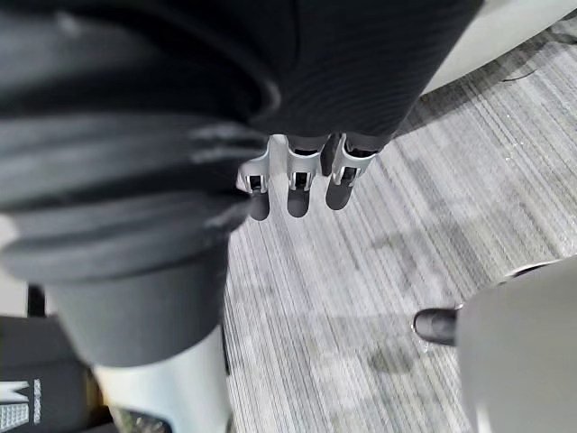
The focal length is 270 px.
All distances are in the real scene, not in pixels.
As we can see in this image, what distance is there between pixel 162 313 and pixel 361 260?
1.899 feet

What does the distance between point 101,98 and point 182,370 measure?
55mm

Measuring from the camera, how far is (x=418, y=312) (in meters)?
0.53

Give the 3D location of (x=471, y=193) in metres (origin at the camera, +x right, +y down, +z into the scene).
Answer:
(0.389, -0.070, 0.557)

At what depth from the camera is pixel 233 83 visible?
49 mm

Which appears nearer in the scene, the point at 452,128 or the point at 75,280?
the point at 75,280

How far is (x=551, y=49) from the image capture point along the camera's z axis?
57.7cm

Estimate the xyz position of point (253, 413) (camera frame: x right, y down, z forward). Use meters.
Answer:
(-0.057, 0.404, 0.596)

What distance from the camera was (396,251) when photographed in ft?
1.89

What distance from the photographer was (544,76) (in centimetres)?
56.9

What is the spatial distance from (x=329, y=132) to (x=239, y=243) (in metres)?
0.64

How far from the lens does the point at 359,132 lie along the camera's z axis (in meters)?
0.09

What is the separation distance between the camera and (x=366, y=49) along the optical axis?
5.1 centimetres

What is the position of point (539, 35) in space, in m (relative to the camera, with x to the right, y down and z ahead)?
(0.581, -0.430, 0.592)

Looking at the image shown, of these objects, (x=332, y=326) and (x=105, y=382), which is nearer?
(x=105, y=382)

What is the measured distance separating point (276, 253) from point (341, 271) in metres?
0.16

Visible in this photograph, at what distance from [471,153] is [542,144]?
12.4 centimetres

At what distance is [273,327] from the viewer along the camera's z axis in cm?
62.5

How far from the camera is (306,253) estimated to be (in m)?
0.64

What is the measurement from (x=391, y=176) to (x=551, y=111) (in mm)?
333
